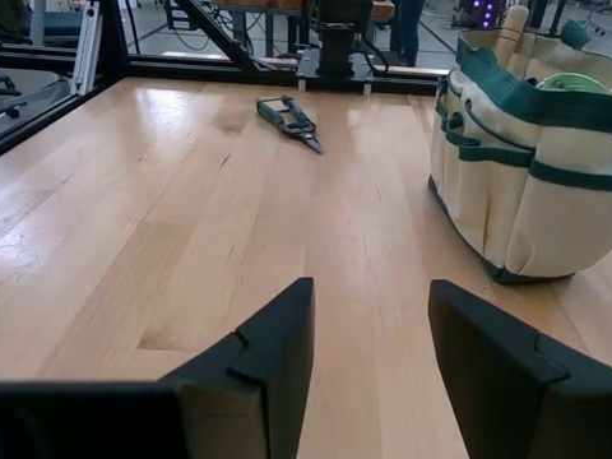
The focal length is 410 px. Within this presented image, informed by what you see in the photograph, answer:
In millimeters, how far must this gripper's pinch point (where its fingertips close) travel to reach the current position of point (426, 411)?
144

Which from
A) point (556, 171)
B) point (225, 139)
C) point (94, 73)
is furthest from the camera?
point (94, 73)

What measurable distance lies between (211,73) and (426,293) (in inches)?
22.16

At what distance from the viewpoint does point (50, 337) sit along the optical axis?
260 millimetres

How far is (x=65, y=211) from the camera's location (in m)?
0.37

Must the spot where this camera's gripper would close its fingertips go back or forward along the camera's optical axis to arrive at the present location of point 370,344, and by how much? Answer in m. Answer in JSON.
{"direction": "forward", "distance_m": 0.148}

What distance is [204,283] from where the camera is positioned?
0.30 m

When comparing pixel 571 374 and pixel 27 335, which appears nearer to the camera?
pixel 571 374

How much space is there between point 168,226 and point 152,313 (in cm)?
10.0

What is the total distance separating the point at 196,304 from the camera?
0.930 feet

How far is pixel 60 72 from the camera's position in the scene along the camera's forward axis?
0.71m

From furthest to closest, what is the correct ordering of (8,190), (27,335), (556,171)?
1. (8,190)
2. (27,335)
3. (556,171)

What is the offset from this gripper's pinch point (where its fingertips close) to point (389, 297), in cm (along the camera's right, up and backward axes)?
(4.0, -3.0, -18.3)

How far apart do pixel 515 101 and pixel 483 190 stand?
2.52 inches

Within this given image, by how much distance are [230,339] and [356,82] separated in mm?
658

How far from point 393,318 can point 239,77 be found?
0.55 metres

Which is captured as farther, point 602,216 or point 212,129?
point 212,129

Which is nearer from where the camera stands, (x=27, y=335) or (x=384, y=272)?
(x=27, y=335)

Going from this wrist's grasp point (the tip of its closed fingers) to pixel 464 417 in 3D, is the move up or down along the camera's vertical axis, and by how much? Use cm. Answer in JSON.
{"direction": "down", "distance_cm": 2.0}

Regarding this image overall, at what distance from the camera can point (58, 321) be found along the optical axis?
270 millimetres

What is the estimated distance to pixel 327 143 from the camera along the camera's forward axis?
1.670 ft

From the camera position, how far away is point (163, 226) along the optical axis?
14.06 inches

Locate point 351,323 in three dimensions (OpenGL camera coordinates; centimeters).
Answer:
(3.0, -6.2, -27.1)

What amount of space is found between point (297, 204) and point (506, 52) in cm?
21.9

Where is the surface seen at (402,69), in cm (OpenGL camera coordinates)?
(17.5, 28.9, -73.4)

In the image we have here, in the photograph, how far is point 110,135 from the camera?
507 mm

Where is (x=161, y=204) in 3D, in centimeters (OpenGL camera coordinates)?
(-13.0, 2.2, -38.5)
